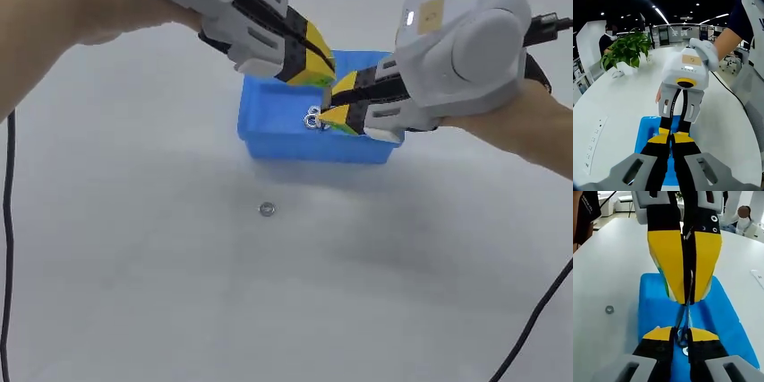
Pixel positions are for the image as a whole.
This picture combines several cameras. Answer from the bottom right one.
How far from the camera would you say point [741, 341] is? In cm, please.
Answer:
Around 11.7 cm.
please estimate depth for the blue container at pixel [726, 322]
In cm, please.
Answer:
Close to 15.1 cm.
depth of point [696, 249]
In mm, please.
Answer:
71 mm, roughly.
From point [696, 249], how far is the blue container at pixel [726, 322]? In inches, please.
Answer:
About 5.0 in, straight-line.
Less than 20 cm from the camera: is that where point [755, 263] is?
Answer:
Nope
